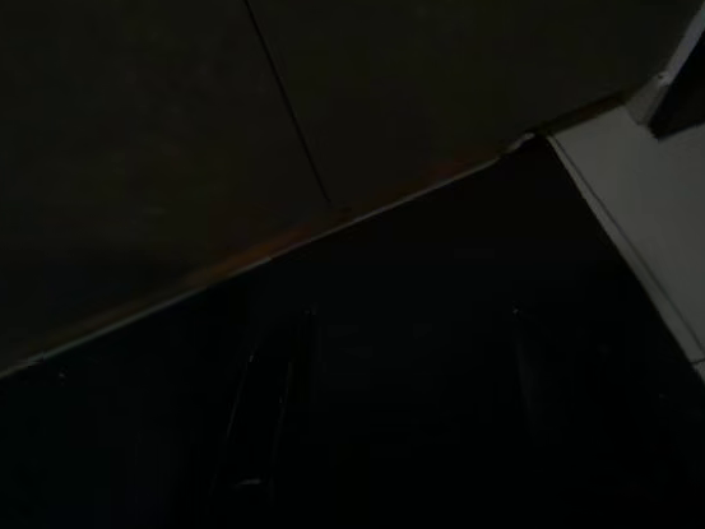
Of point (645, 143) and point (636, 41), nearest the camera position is point (636, 41).
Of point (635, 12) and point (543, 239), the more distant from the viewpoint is point (543, 239).
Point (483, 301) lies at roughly twenty-nine inches from the camera.
